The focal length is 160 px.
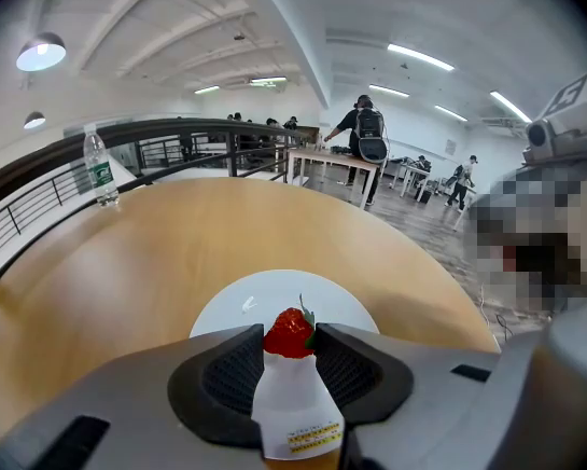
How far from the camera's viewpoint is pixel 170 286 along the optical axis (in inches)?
5.73

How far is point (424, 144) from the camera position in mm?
4740

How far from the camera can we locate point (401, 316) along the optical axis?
0.472 feet

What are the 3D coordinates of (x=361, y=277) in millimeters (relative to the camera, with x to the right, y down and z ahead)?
(84, 52, 190)

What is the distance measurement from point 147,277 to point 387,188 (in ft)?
16.679

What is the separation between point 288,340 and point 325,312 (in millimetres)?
55

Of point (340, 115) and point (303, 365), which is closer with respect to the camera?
point (303, 365)

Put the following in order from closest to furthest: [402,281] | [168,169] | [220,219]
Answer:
[402,281], [220,219], [168,169]

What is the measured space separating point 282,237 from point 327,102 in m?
5.918

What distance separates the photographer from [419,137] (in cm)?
465.4

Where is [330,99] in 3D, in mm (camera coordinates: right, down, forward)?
(1243, -4538, 4551)

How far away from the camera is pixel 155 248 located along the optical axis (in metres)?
0.191

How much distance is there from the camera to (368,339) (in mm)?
65

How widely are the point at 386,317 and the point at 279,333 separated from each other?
0.118 metres

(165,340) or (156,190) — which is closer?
(165,340)

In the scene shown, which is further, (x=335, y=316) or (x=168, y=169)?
(x=168, y=169)

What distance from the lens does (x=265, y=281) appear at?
16.0 cm

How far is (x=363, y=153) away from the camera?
1.640 meters

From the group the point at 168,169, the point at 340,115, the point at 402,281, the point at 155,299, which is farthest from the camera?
the point at 340,115

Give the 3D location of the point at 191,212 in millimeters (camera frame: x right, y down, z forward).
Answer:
(-201, -46, 287)

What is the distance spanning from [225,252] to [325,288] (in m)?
0.133

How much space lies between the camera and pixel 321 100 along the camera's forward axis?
4.018 metres

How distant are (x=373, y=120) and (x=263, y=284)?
2364 millimetres
